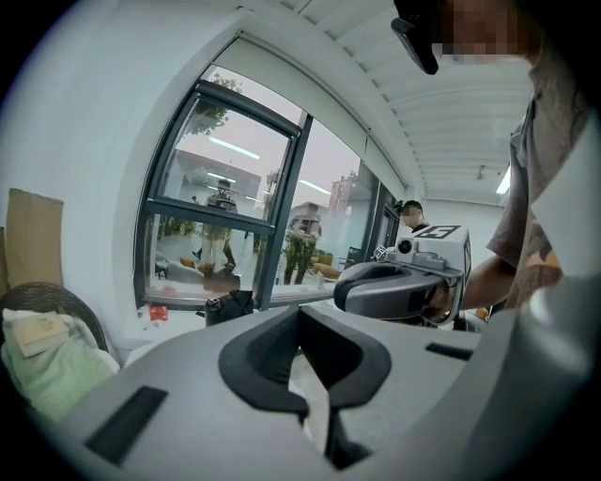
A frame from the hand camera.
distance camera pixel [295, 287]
138 centimeters

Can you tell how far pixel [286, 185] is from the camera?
105 centimeters

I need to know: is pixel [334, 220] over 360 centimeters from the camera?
no

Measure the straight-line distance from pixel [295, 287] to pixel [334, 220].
83 centimeters

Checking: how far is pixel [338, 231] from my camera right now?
159 centimeters

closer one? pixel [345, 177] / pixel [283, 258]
pixel [283, 258]

